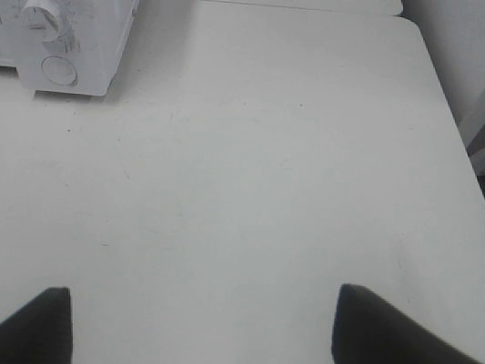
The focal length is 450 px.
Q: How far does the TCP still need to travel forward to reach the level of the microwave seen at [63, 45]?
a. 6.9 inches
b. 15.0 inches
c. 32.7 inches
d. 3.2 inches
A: b.
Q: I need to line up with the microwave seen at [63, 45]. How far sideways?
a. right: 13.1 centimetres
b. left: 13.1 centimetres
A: b.
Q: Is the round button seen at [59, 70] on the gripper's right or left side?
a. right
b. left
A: b.
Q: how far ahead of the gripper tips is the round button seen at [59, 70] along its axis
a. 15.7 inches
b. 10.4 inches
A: a.
